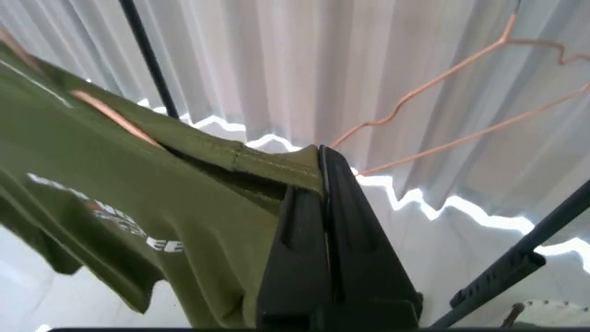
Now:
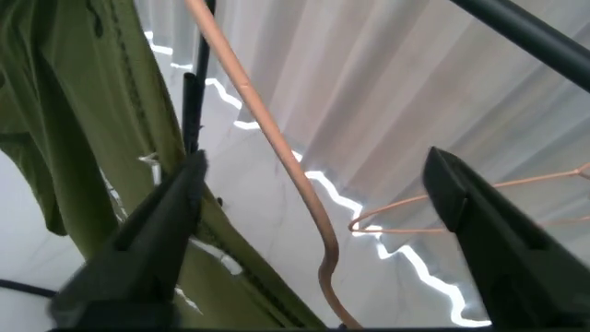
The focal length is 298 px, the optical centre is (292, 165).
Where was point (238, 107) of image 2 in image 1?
[243, 129]
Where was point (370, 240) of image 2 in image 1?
[412, 207]
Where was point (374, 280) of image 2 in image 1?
[432, 242]
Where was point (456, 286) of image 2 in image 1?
[522, 216]
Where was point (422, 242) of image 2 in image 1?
[465, 186]
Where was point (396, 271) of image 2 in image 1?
[452, 225]
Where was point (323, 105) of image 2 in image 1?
[312, 97]
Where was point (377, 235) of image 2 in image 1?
[418, 199]
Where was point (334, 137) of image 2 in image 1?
[336, 122]
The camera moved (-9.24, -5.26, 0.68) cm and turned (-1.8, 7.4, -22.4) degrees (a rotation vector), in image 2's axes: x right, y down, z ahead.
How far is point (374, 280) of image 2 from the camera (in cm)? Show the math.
Same point in image 1: (432, 242)
Lens distortion: small
Without the rotation = (432, 242) rotated by (1.8, -7.4, 22.4) degrees = (352, 267)
Parallax in x = 352 − 374 = -22 px
Pixels from centre = 352 − 292 = 60 px
Depth = (focal length × move right − pixels from centre × move ahead) ÷ parallax = (298 × (-9.24) − 60 × 0.68) ÷ (-22) = (-2753.52 − 40.8) ÷ (-22) = -2794.32 ÷ (-22) = 127.0 cm
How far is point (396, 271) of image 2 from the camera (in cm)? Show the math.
Same point in image 1: (452, 225)
Lens distortion: small
Without the rotation = (452, 225) rotated by (1.8, -7.4, 22.4) degrees = (375, 259)
Parallax in x = 375 − 396 = -21 px
Pixels from centre = 375 − 292 = 83 px
Depth = (focal length × move right − pixels from centre × move ahead) ÷ parallax = (298 × (-9.24) − 83 × 0.68) ÷ (-21) = (-2753.52 − 56.44) ÷ (-21) = -2809.96 ÷ (-21) = 133.8 cm
